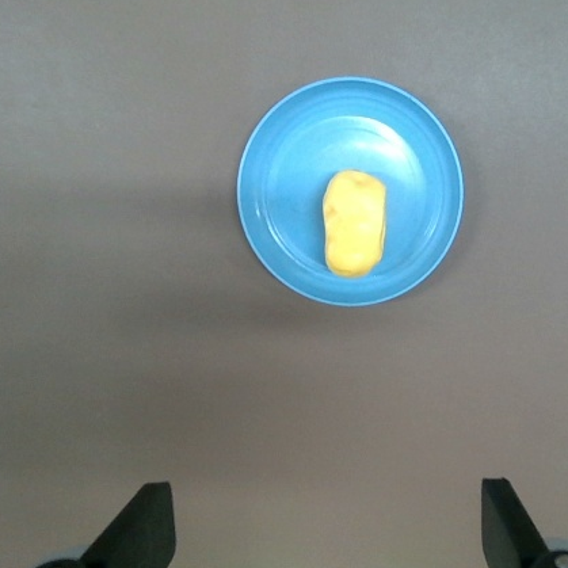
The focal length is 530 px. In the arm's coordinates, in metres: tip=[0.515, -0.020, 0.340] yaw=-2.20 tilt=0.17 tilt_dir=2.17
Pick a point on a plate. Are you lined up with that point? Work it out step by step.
Plate: pixel (336, 124)
Going straight down, the gripper lands at: (366, 271)
Gap right in the image ≈ -0.026 m
Gap up in the image ≈ 0.123 m
Image right, in the arm's axes = (cos(yaw), sin(yaw)) = (cos(-2.20), sin(-2.20)) = (-0.589, -0.808)
Image up, in the arm's axes = (-sin(yaw), cos(yaw)) = (0.808, -0.589)
Move = gap right × image right + gap up × image up = -0.026 × (-0.589, -0.808) + 0.123 × (0.808, -0.589) = (0.115, -0.051) m
Target = tip + move = (0.515, -0.020) + (0.115, -0.051) = (0.630, -0.071) m
Distance to move = √(0.115² + (-0.051)²) = 0.126 m
Lined up (within 0.02 m)? 0.126 ≥ 0.02, so no
